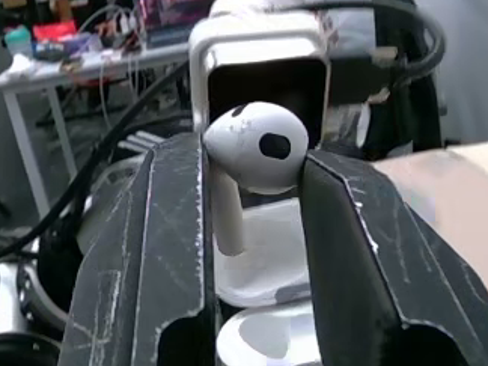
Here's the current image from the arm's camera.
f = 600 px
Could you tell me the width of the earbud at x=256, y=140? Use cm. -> approx. 1.6 centimetres
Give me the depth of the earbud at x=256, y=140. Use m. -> approx. 0.097 metres
